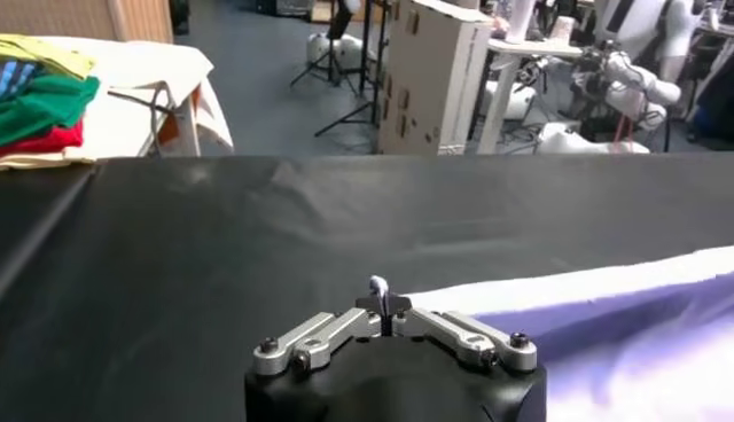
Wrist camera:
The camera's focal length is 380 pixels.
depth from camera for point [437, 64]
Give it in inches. 51.5 in
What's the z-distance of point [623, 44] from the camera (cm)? 175.7 cm
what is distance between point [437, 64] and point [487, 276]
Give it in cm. 111.0 cm
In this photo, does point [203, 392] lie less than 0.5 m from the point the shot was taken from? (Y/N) Y
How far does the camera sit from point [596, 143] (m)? 1.995 m
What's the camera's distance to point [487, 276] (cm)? 36.6 cm
